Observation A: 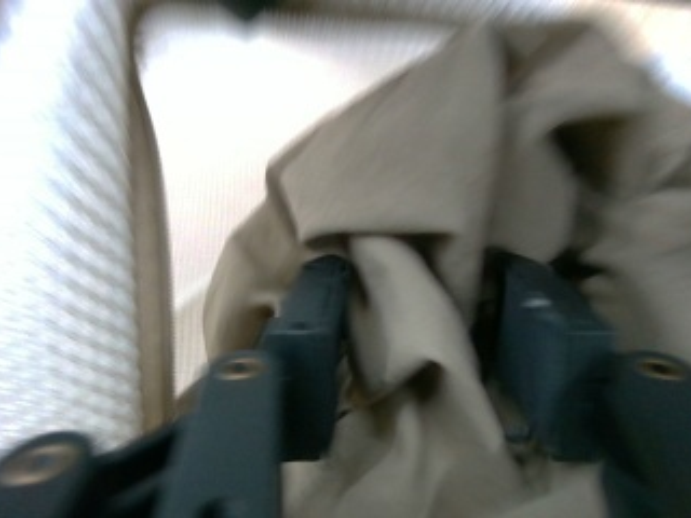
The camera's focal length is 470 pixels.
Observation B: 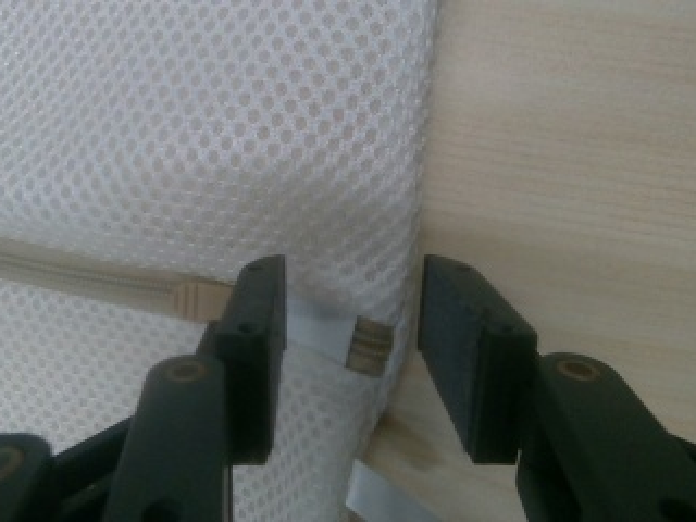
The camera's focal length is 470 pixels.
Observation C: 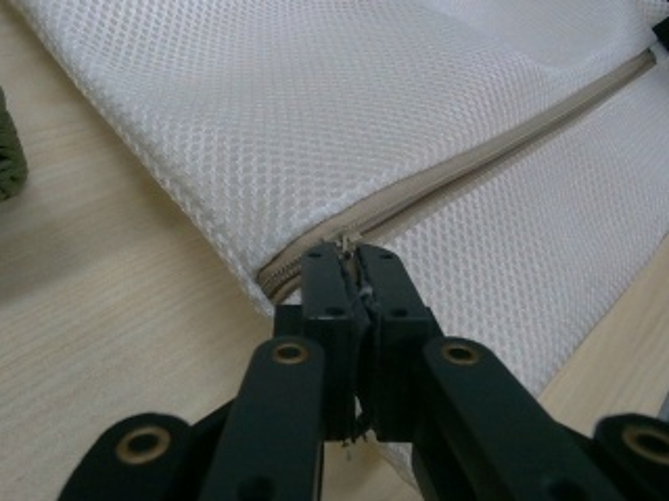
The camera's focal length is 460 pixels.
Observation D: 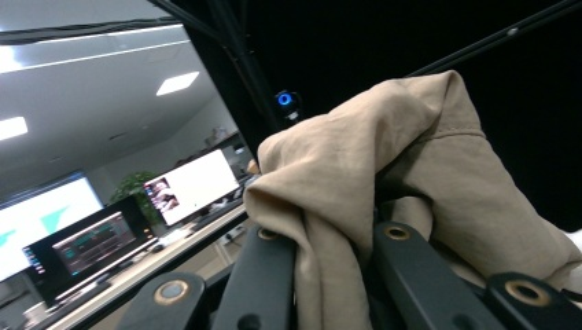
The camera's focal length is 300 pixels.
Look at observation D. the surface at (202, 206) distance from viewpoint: 257.1 cm
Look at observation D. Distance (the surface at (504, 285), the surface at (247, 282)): 5.0 cm
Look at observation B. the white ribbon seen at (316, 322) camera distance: 10.2 cm
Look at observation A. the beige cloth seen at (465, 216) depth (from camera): 8.8 cm
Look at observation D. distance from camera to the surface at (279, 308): 5.2 cm
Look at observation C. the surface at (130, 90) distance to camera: 16.8 cm
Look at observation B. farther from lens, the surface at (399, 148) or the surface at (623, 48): the surface at (623, 48)
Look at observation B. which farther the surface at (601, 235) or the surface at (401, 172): the surface at (601, 235)
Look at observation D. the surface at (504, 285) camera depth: 5.7 cm
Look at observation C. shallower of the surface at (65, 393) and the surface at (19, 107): the surface at (65, 393)
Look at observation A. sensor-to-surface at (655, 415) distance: 5.7 cm
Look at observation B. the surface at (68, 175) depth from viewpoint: 10.2 cm
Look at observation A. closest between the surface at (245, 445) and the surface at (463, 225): the surface at (245, 445)
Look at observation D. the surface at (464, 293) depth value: 5.5 cm
